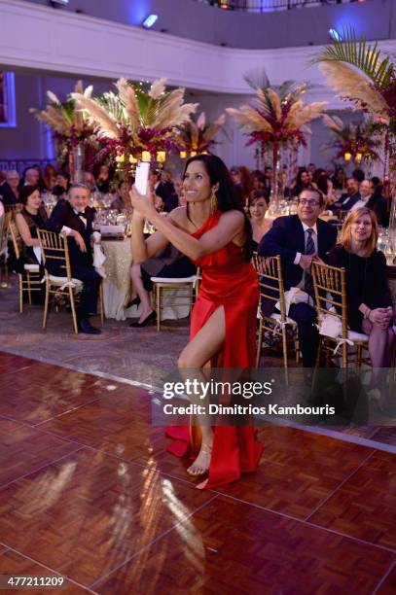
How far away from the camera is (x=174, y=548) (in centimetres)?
258

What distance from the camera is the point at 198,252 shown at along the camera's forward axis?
2.76 meters

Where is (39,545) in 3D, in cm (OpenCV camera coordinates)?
(-62, 98, 260)

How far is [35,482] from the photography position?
3.11 metres

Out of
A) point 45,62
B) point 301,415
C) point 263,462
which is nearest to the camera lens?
point 263,462

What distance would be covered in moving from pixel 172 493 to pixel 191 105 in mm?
4585

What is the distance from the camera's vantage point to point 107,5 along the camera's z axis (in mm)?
10695

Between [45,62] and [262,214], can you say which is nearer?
[262,214]

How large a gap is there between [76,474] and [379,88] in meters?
3.28

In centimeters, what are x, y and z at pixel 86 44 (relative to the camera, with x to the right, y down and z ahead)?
(-176, -398, 1037)

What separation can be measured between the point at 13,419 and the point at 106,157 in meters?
4.17

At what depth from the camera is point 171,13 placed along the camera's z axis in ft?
39.7

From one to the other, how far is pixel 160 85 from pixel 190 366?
4.01 metres

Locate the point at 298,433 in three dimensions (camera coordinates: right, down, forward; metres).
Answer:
(0.56, 0.76, 3.68)

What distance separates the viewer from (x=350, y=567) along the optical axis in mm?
2479

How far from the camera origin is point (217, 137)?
14.9 metres

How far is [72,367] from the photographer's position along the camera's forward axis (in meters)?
4.75

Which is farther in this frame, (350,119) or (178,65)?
(350,119)

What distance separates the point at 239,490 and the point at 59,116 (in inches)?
233

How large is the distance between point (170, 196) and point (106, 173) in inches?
35.8

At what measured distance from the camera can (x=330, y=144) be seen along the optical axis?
47.5ft

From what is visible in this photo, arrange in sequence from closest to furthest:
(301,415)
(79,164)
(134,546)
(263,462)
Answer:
1. (134,546)
2. (263,462)
3. (301,415)
4. (79,164)

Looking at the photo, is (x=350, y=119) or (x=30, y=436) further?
(x=350, y=119)
